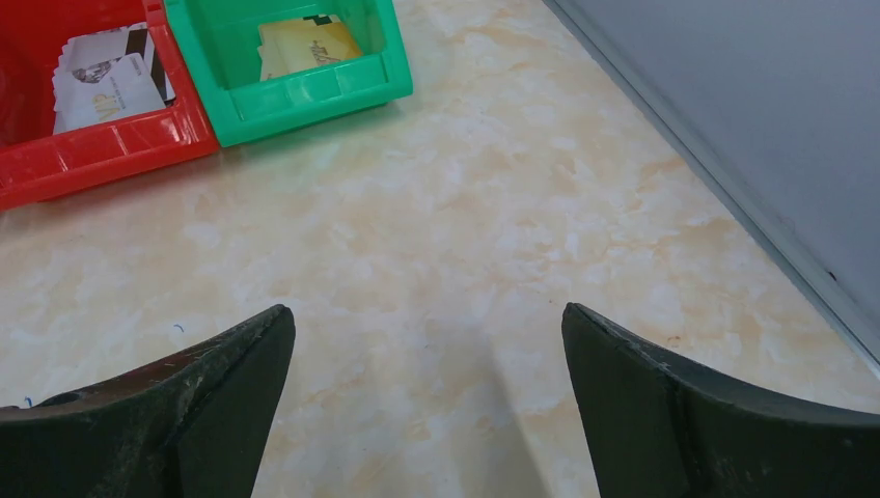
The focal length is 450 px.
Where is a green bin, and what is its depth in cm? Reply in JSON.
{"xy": [254, 109], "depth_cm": 25.5}
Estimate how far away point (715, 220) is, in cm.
26.1
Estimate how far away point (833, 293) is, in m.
0.24
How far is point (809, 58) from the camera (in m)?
0.26
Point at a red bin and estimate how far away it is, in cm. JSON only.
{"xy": [56, 165], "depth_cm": 23.2}
